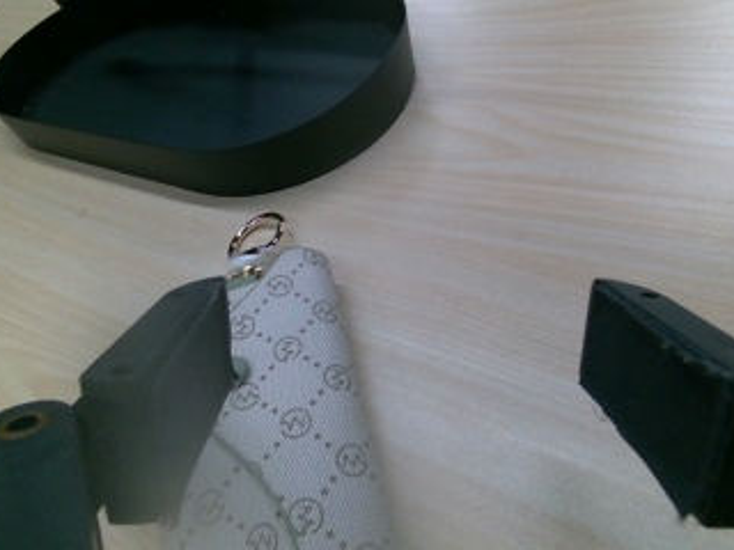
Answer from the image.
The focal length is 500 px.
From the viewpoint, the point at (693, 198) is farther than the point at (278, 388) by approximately four centimetres.
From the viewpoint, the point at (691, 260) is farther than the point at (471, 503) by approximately three centimetres.
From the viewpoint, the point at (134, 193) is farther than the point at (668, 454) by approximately eighteen centimetres.
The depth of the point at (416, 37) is twenty-eight centimetres.
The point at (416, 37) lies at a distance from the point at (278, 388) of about twenty-two centimetres.
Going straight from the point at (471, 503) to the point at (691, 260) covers eleven centimetres.
